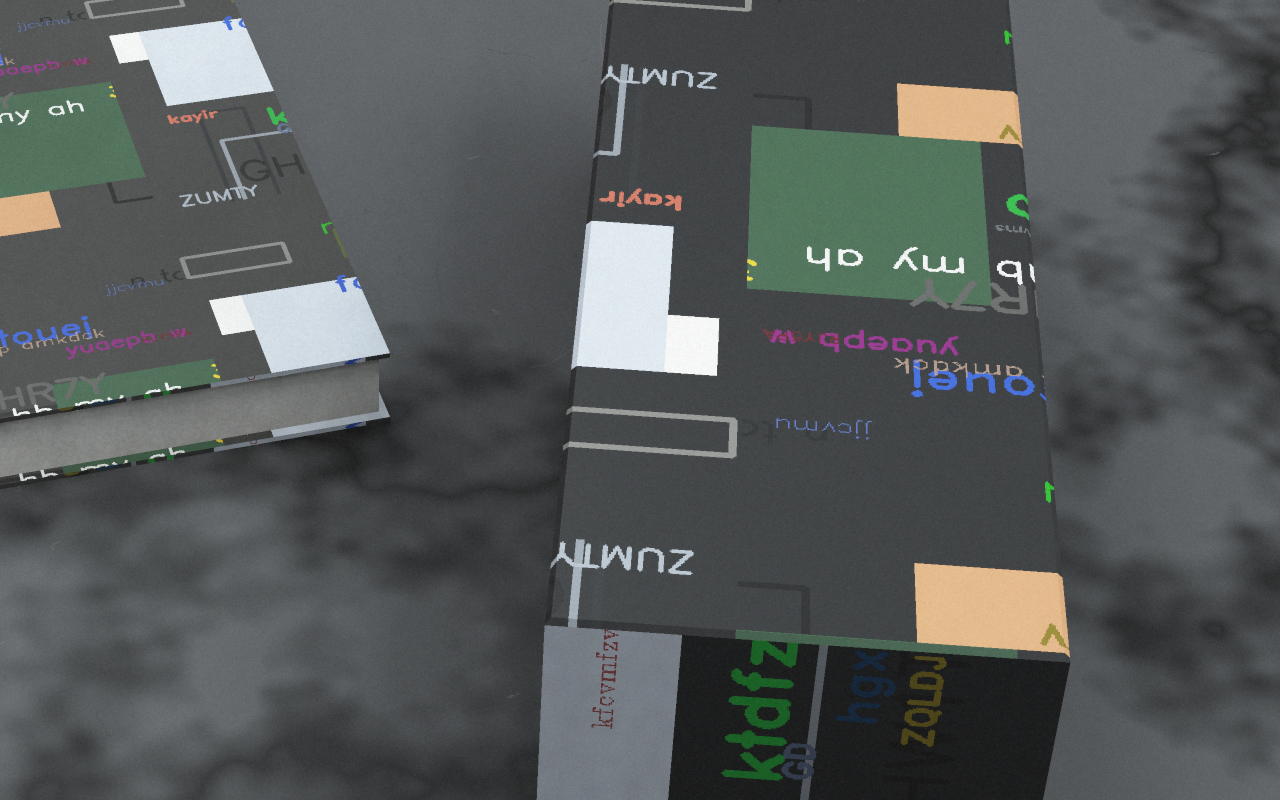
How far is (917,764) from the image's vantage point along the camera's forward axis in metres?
0.408

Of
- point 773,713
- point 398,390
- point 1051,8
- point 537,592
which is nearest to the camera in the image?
point 773,713

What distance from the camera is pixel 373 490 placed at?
0.523m

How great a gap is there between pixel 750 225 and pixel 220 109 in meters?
0.157

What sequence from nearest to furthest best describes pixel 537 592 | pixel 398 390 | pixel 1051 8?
pixel 537 592 < pixel 398 390 < pixel 1051 8

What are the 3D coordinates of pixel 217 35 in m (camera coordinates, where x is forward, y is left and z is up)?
(0.605, 0.085, 0.074)

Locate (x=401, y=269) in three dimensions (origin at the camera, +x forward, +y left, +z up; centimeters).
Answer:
(57.3, 4.6, 2.5)

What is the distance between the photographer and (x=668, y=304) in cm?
44.9

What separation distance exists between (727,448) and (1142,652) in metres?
0.111

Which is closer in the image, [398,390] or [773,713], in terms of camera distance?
[773,713]

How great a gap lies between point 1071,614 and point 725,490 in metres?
0.112

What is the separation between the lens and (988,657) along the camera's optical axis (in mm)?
395

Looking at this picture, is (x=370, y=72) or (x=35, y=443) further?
(x=370, y=72)

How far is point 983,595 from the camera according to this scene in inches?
15.86

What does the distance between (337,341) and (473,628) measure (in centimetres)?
6.4

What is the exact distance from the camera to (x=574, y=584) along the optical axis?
40.0 cm

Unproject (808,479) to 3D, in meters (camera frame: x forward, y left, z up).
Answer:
(0.420, -0.024, -0.011)

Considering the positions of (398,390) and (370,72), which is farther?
(370,72)

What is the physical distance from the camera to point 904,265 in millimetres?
460

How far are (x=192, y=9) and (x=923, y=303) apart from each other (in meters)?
0.218

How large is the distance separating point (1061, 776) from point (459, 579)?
0.106 m

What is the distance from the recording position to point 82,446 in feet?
1.708

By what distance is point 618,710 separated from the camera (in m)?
0.404
